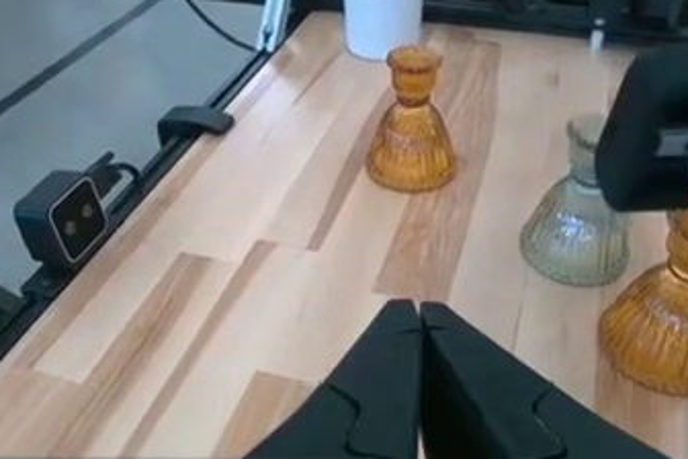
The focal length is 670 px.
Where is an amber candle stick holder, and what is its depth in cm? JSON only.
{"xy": [410, 156], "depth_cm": 47.3}
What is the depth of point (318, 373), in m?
0.35
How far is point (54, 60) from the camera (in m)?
2.36
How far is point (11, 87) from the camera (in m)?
2.22
